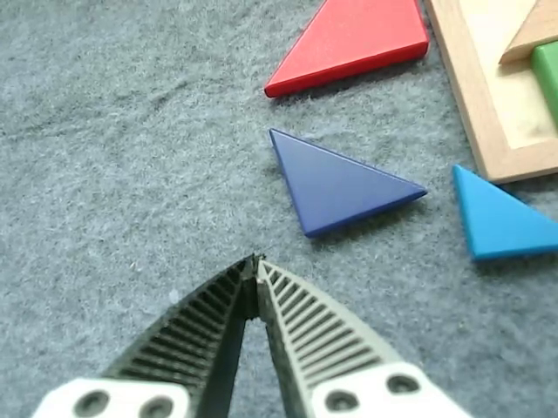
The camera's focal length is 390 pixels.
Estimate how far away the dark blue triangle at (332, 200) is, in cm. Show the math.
Real size ≈ 3.0 cm
Opposite edges: (320, 233), (349, 158)
Apparent size = √((349 − 320)² + (233 − 158)²) = 80 px
Distance from the camera = focal length × real size / apparent size = 390 × 3.0 / 80 = 14.6 cm
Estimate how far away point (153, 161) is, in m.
0.182
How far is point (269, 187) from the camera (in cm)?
16.4
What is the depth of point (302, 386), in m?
0.077
